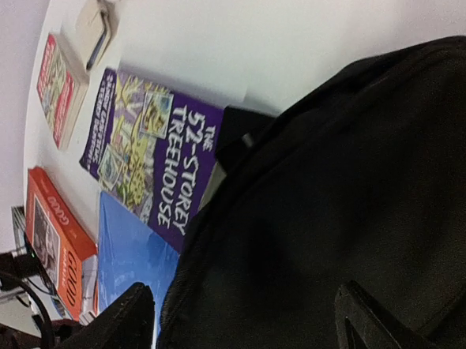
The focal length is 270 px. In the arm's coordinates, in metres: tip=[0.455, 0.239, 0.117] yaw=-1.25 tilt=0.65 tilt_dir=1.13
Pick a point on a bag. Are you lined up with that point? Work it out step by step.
Bag: at (373, 186)
Going straight down, the gripper lands at: (315, 232)
Gap right in the image ~ 0.036 m
Gap up in the image ~ 0.031 m
Image right, in the arm's axes = (cos(yaw), sin(yaw)) = (cos(-1.25), sin(-1.25)) = (0.315, -0.949)
Image up, in the arm's axes = (-sin(yaw), cos(yaw)) = (0.949, 0.315)
Move = gap right * image right + gap up * image up = 0.036 * (0.315, -0.949) + 0.031 * (0.949, 0.315) = (0.041, -0.024) m
Target = tip + move = (0.455, 0.239) + (0.041, -0.024) = (0.496, 0.215) m
Length of the move = sqrt(0.041**2 + (-0.024)**2) = 0.048 m
Lined up (within 0.02 m)? 0.048 >= 0.02, so no
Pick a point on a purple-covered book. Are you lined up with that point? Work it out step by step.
Purple-covered book: at (153, 136)
Going straight down, the gripper lands at: (315, 232)
Gap right in the image ~ -0.154 m
Gap up in the image ~ 0.069 m
Image right, in the arm's axes = (cos(yaw), sin(yaw)) = (cos(-1.25), sin(-1.25)) = (0.315, -0.949)
Image up, in the arm's axes = (-sin(yaw), cos(yaw)) = (0.949, 0.315)
Move = gap right * image right + gap up * image up = -0.154 * (0.315, -0.949) + 0.069 * (0.949, 0.315) = (0.017, 0.168) m
Target = tip + move = (0.455, 0.239) + (0.017, 0.168) = (0.472, 0.407) m
Length of the move = sqrt(0.017**2 + 0.168**2) = 0.169 m
Lined up (within 0.02 m)? 0.169 >= 0.02, so no
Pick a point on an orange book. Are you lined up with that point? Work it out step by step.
Orange book: at (65, 250)
Going straight down, the gripper lands at: (315, 232)
Gap right in the image ~ -0.388 m
Gap up in the image ~ -0.104 m
Image right, in the arm's axes = (cos(yaw), sin(yaw)) = (cos(-1.25), sin(-1.25)) = (0.315, -0.949)
Image up, in the arm's axes = (-sin(yaw), cos(yaw)) = (0.949, 0.315)
Move = gap right * image right + gap up * image up = -0.388 * (0.315, -0.949) + (-0.104) * (0.949, 0.315) = (-0.221, 0.335) m
Target = tip + move = (0.455, 0.239) + (-0.221, 0.335) = (0.234, 0.574) m
Length of the move = sqrt((-0.221)**2 + 0.335**2) = 0.401 m
Lined up (within 0.02 m)? 0.401 >= 0.02, so no
